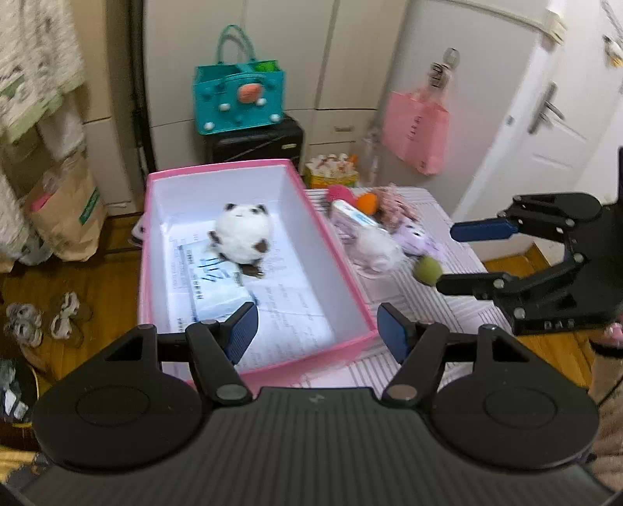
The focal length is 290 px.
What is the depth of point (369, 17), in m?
0.883
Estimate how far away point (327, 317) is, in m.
0.355
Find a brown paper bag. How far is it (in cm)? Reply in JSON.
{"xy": [70, 222], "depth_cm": 72.6}
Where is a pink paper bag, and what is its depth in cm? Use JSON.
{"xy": [416, 123], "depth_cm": 99.7}
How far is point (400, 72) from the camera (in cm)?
108.4
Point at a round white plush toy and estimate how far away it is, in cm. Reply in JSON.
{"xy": [241, 236], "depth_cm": 33.0}
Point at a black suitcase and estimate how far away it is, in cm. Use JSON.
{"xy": [273, 141], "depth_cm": 93.2}
